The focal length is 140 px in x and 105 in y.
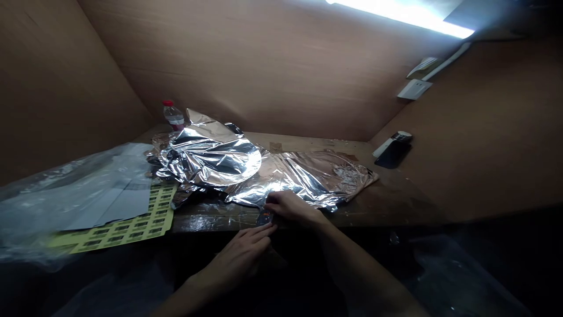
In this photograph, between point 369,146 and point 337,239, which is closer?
point 337,239

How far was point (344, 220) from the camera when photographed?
41.8cm

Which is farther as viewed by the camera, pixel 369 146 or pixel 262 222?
pixel 369 146

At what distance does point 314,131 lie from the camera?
2.552 ft

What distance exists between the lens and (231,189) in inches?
16.26

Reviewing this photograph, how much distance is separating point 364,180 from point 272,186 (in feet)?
1.222

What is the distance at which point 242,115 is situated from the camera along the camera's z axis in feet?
2.128

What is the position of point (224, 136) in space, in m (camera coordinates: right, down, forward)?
(-0.231, -0.108, 0.536)

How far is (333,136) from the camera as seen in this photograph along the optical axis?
0.813 meters

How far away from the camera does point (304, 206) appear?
34.0 cm

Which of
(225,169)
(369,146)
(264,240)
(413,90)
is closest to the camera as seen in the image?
(264,240)

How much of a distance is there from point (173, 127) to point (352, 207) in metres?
0.828

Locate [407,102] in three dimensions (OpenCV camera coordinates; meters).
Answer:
(0.570, -0.342, 0.642)

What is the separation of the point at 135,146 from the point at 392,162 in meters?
1.055

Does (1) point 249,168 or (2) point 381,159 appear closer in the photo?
(1) point 249,168

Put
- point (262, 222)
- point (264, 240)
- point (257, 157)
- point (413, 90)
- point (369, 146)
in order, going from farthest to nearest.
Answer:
1. point (369, 146)
2. point (413, 90)
3. point (257, 157)
4. point (262, 222)
5. point (264, 240)

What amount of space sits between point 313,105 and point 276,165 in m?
0.421

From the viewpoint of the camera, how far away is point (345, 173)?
1.877ft

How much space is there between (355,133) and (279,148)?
1.544 ft

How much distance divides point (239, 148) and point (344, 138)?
24.68 inches

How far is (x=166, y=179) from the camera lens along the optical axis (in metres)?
0.423

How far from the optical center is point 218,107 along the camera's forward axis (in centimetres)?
60.7

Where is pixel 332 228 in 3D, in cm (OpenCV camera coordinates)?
(10.7, 21.0, 30.9)
